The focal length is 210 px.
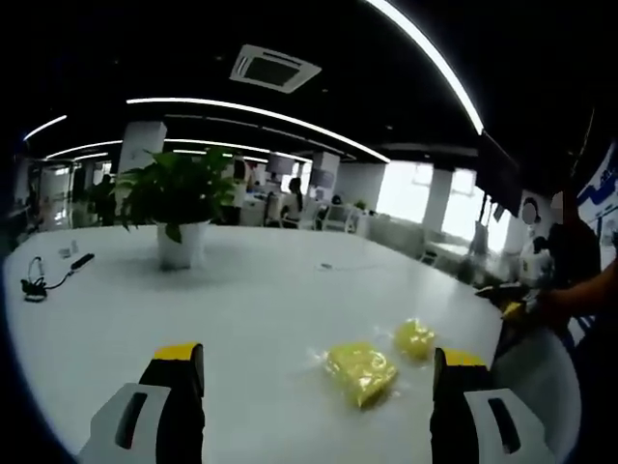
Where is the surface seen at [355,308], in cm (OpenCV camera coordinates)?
(8.7, 13.5, 47.4)

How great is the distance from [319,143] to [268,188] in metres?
3.11

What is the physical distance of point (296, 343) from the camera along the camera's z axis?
0.32m

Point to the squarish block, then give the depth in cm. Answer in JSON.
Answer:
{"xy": [359, 371], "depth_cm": 22.8}

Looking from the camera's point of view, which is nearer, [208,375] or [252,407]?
[252,407]

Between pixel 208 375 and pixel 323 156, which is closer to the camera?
pixel 208 375

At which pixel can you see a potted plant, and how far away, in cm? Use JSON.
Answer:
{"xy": [174, 208], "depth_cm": 38.5}

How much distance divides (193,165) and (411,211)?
18.026 ft

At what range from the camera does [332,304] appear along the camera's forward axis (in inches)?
18.54

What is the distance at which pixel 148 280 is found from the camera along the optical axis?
1.159 ft

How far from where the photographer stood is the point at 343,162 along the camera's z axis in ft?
22.37

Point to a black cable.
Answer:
[39,285]

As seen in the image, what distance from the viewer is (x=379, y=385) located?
0.690 feet

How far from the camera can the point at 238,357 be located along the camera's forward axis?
257mm

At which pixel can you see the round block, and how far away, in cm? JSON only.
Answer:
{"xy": [417, 338], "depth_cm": 31.8}

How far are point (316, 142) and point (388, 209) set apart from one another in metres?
2.88

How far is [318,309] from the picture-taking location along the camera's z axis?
43.8cm

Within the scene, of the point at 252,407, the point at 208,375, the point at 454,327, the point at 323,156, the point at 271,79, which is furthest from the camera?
the point at 323,156

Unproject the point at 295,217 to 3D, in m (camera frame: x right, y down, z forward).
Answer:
(-0.341, -0.497, 2.922)

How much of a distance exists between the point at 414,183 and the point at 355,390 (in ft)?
18.86

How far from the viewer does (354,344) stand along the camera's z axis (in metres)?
0.28
